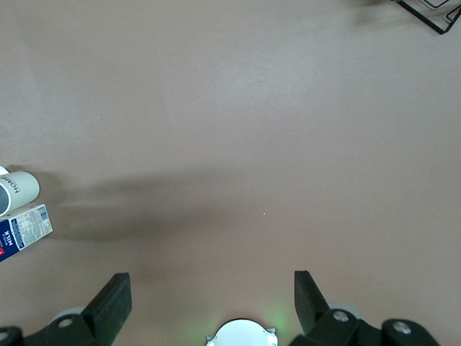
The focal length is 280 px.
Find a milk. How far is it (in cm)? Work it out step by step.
Pixel: (21, 229)
Edges: (11, 212), (29, 245)
Size in pixels = √((29 - 11)² + (245 - 212)²) = 38 px
Physical size ≈ 7.8 cm
Depth = focal length · physical size / size in pixels = 280 · 7.8 / 38 = 57.5 cm
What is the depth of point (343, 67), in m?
0.599
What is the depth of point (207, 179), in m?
0.646
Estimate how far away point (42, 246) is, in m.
0.676
